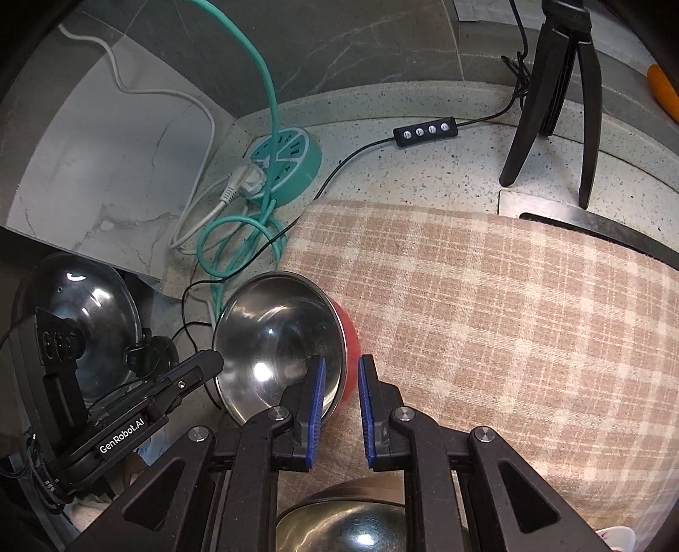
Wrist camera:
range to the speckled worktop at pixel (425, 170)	23 centimetres.
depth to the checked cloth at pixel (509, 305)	15 centimetres.
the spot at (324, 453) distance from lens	18 centimetres.
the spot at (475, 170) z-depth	21 centimetres.
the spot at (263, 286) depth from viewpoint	18 centimetres.
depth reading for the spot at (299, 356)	19 centimetres.
